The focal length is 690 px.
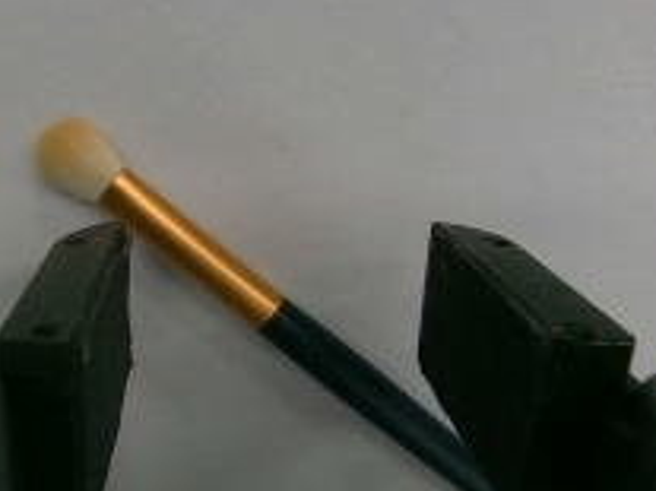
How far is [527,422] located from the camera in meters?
0.074

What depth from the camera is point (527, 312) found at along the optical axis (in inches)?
2.99

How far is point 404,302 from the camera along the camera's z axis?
12.9 centimetres

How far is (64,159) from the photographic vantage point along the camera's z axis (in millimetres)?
111

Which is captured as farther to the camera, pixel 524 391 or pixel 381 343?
pixel 381 343

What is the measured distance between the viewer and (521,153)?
0.135m

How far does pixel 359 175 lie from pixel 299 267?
0.020 m

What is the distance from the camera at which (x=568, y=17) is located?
0.137 metres

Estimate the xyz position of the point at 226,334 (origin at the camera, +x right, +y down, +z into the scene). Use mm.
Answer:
(-18, 16, 121)

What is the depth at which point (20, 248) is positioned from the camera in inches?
4.41

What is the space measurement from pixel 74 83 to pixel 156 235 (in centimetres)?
3.0

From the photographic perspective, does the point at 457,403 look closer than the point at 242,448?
Yes

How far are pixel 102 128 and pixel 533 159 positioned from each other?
0.079 m

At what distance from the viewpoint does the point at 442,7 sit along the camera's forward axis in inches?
5.15

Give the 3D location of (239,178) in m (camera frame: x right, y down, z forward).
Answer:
(-0.016, -0.012, 0.122)

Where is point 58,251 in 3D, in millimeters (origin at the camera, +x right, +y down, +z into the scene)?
(-36, 1, 87)

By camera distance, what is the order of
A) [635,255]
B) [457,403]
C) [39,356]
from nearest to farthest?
1. [39,356]
2. [457,403]
3. [635,255]

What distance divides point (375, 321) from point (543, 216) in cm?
3.7

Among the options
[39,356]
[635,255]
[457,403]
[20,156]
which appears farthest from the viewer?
[635,255]

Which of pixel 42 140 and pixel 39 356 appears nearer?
pixel 39 356

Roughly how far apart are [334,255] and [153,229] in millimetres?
33

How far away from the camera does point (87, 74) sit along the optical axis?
0.115m

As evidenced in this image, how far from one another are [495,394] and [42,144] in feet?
0.269
